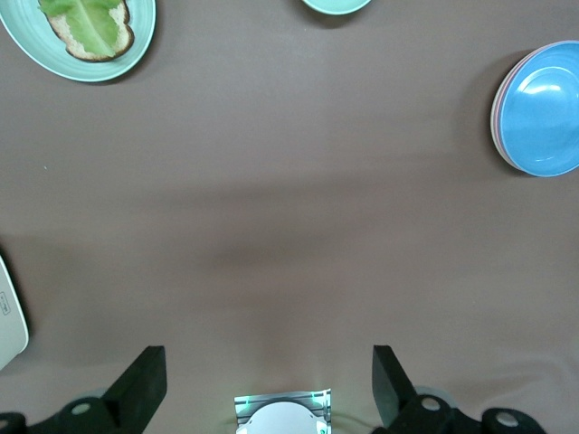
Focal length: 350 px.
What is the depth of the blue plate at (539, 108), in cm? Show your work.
Actual span ≈ 19.2 cm
Edges: (538, 52), (538, 175)
Span in pixels = 175 - 52 = 123 px
Depth = focal length · actual span / span in pixels = 350 · 19.2 / 123 = 54.6 cm
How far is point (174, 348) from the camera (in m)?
0.652
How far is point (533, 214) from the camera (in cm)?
62.6
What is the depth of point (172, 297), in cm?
61.9
